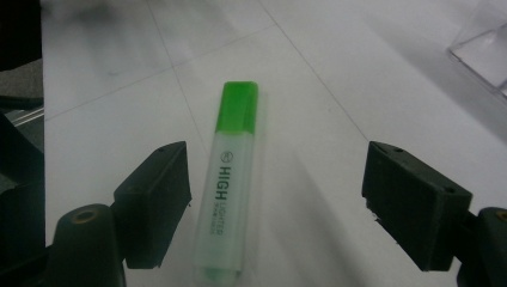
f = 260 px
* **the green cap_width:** 2.3 centimetres
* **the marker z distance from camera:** 12.3 centimetres
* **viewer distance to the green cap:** 16.2 centimetres
